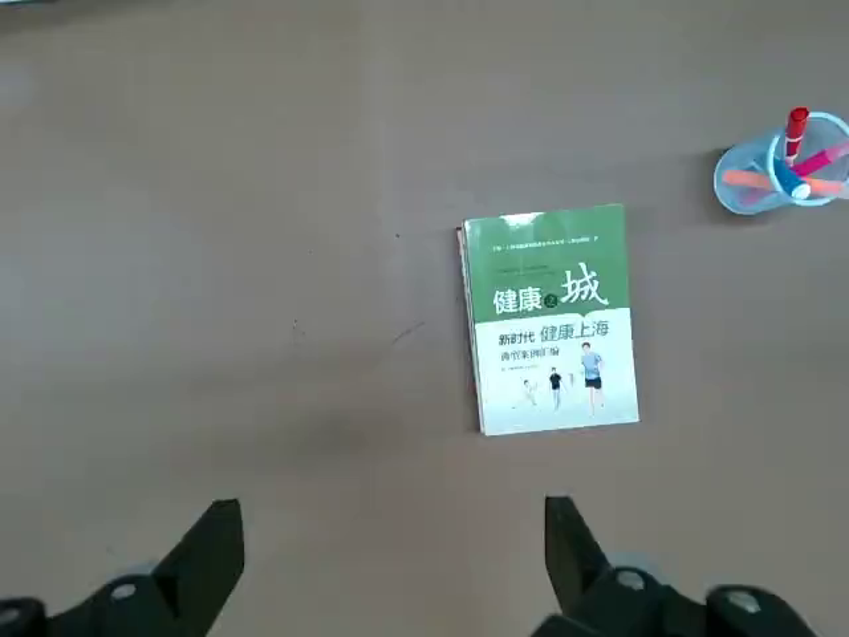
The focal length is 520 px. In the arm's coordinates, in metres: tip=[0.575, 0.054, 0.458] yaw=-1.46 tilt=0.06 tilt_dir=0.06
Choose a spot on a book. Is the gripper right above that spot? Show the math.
Book: at (544, 272)
Spot straight below the gripper: (419, 344)
Error right in the image ≈ 0.137 m
Error up in the image ≈ 0.081 m
Image right, in the arm's axes = (cos(yaw), sin(yaw)) = (cos(-1.46), sin(-1.46)) = (0.111, -0.994)
Image up, in the arm's axes = (-sin(yaw), cos(yaw)) = (0.994, 0.111)
Move = error right * image right + error up * image up = 0.137 * (0.111, -0.994) + 0.081 * (0.994, 0.111) = (0.096, -0.127) m
Goal = tip + move = (0.575, 0.054) + (0.096, -0.127) = (0.671, -0.073) m
Distance to move = sqrt(0.096^2 + (-0.127)^2) = 0.159 m
Lined up (within 0.02 m)? 0.159 >= 0.02, so no
